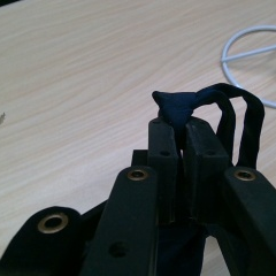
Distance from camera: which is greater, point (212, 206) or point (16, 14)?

point (16, 14)

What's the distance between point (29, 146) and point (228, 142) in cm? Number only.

21.5

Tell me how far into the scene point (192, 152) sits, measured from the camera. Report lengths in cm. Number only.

8.7

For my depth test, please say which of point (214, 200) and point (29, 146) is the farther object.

point (29, 146)

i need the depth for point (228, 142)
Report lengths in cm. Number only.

12.5

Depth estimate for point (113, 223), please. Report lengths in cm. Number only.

5.8

